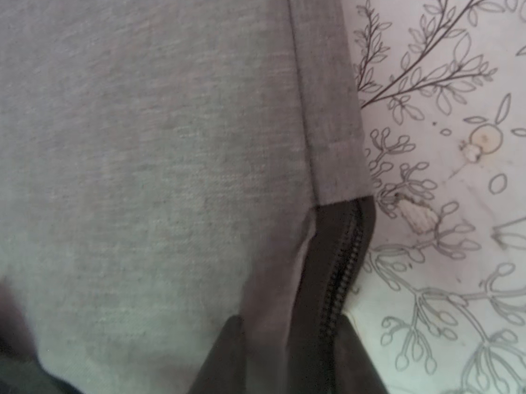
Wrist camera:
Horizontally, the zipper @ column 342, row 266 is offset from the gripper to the right.
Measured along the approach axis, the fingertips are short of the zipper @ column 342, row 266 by 10 millimeters.
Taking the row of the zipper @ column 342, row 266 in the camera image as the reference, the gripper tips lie below it.
